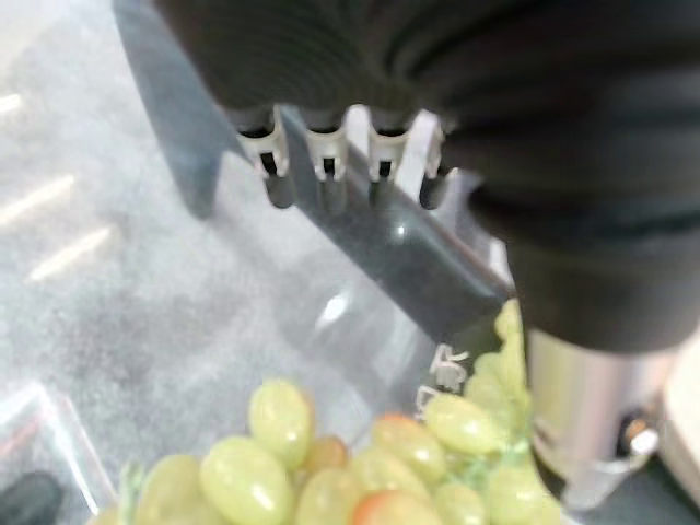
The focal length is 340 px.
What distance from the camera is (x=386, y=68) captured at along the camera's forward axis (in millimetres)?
59

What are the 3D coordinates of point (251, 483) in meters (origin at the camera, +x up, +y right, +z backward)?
(-0.042, -0.023, -0.071)

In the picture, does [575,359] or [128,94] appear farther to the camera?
[128,94]

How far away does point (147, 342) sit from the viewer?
1.694 ft

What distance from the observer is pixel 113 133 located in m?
0.65

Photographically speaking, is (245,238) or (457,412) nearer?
(457,412)

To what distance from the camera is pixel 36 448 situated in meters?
0.43

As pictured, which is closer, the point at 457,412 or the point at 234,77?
the point at 234,77

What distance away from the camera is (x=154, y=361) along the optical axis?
1.668ft

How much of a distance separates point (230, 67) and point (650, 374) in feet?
0.32

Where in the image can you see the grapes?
[361, 465]

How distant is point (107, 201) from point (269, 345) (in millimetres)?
380

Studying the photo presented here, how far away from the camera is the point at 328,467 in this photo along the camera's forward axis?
0.08 m

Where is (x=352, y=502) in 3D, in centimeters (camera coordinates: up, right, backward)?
(-4.5, -0.1, -7.0)

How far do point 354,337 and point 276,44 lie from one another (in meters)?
0.56

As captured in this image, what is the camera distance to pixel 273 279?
2.015 feet

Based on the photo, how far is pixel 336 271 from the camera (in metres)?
0.65

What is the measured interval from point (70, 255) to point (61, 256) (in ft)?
0.04
